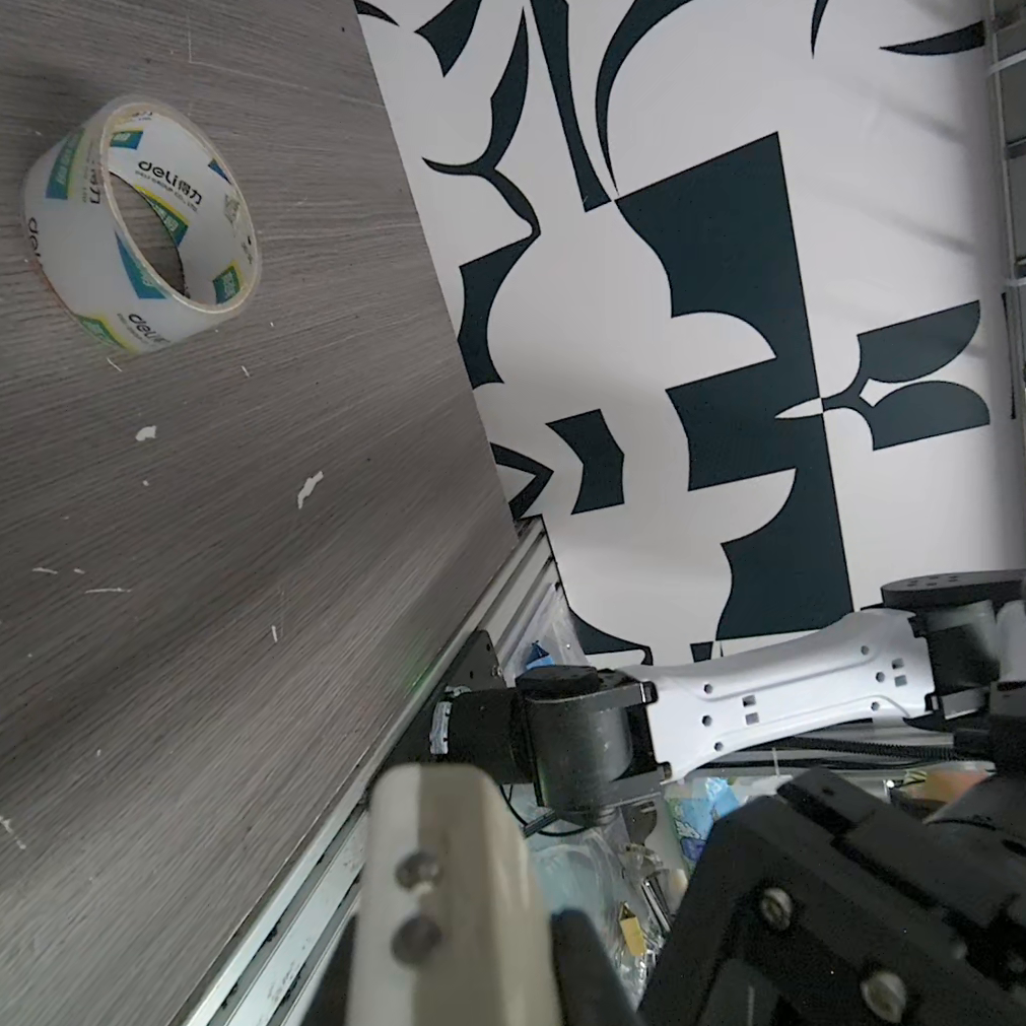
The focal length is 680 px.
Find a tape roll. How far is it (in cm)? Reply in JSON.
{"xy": [136, 142], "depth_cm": 30.2}
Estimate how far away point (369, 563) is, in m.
0.461
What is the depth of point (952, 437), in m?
0.586
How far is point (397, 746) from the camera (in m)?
0.443
